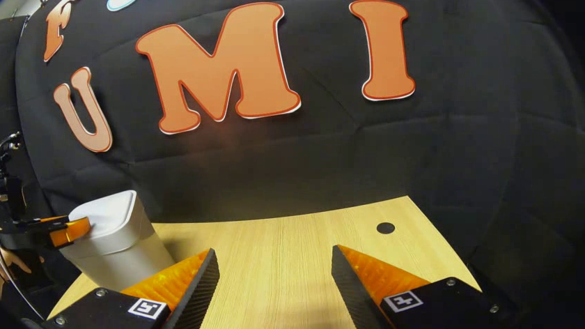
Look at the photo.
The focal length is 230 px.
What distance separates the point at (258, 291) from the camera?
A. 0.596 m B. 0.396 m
B
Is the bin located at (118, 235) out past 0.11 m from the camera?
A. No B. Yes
B
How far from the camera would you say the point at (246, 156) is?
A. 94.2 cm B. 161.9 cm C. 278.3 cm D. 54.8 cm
D
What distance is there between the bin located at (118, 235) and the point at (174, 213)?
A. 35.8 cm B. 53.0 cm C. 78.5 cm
A
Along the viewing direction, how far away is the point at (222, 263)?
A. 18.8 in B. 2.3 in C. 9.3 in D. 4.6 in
A
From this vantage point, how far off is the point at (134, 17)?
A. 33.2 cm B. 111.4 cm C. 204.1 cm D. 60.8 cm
A
